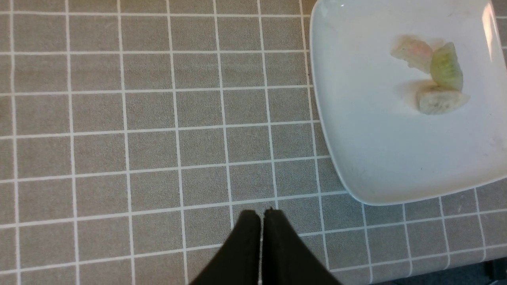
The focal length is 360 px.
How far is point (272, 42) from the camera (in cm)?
38.6
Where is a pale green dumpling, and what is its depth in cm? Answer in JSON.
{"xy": [446, 71], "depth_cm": 40.1}
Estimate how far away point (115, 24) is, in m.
0.354
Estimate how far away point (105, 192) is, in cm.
33.3
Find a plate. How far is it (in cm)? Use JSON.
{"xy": [410, 156], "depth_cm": 40.1}
